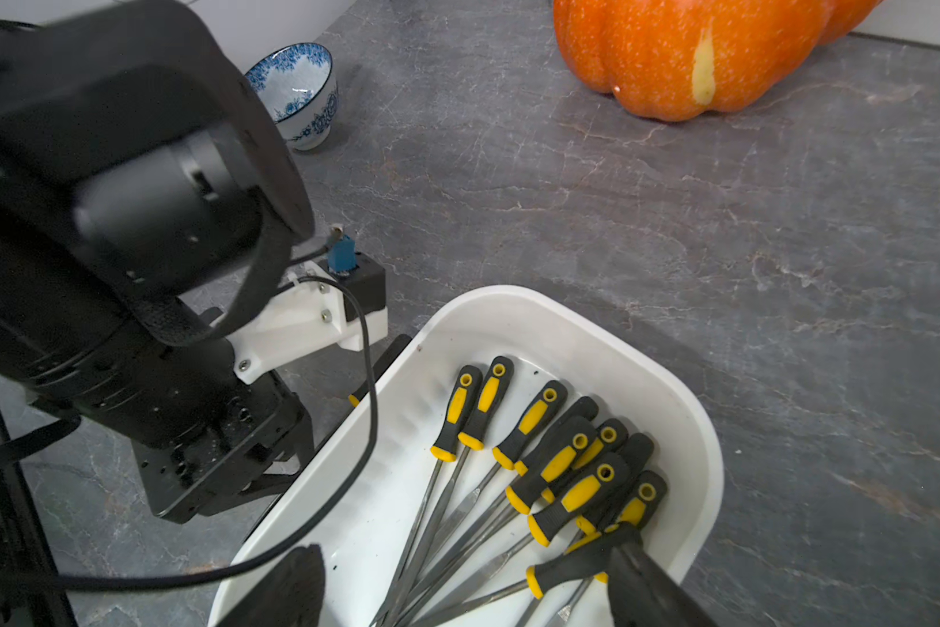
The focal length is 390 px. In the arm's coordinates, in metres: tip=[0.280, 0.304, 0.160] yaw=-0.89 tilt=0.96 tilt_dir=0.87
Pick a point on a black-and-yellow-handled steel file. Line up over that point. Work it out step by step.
Black-and-yellow-handled steel file: pixel (548, 401)
Where the gripper would land: (532, 560)
Offset right in the image ≈ 0.016 m
Offset up in the image ≈ 0.082 m
Image right, in the arm's axes = (cos(yaw), sin(yaw)) = (cos(-0.89), sin(-0.89)) = (0.629, -0.777)
Image up, in the arm's axes = (-sin(yaw), cos(yaw)) = (0.777, 0.629)
Move = offset right · image right + offset up · image up = 0.016 · (0.629, -0.777) + 0.082 · (0.777, 0.629) = (0.074, 0.039) m
Goal = tip + move = (0.280, 0.304) + (0.074, 0.039) = (0.354, 0.343) m
Length of the move = √(0.074² + 0.039²) = 0.084 m
Lined up already (within 0.02 m)? 0.084 ≥ 0.02, so no
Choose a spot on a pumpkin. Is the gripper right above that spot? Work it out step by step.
Pumpkin: pixel (682, 59)
Where the gripper would land: (532, 560)
Offset right in the image ≈ 0.122 m
Offset up in the image ≈ 0.270 m
Image right, in the arm's axes = (cos(yaw), sin(yaw)) = (cos(-0.89), sin(-0.89)) = (0.629, -0.777)
Image up, in the arm's axes = (-sin(yaw), cos(yaw)) = (0.777, 0.629)
Move = offset right · image right + offset up · image up = 0.122 · (0.629, -0.777) + 0.270 · (0.777, 0.629) = (0.287, 0.075) m
Goal = tip + move = (0.280, 0.304) + (0.287, 0.075) = (0.567, 0.379) m
Length of the move = √(0.287² + 0.075²) = 0.297 m
Lined up (within 0.02 m)? 0.297 ≥ 0.02, so no
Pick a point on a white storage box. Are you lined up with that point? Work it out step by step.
White storage box: pixel (505, 320)
Where the gripper would land: (532, 560)
Offset right in the image ≈ -0.005 m
Offset up in the image ≈ 0.125 m
Image right, in the arm's axes = (cos(yaw), sin(yaw)) = (cos(-0.89), sin(-0.89)) = (0.629, -0.777)
Image up, in the arm's axes = (-sin(yaw), cos(yaw)) = (0.777, 0.629)
Move = offset right · image right + offset up · image up = -0.005 · (0.629, -0.777) + 0.125 · (0.777, 0.629) = (0.094, 0.083) m
Goal = tip + move = (0.280, 0.304) + (0.094, 0.083) = (0.374, 0.387) m
Length of the move = √(0.094² + 0.083²) = 0.125 m
Lined up (within 0.02 m)? 0.125 ≥ 0.02, so no
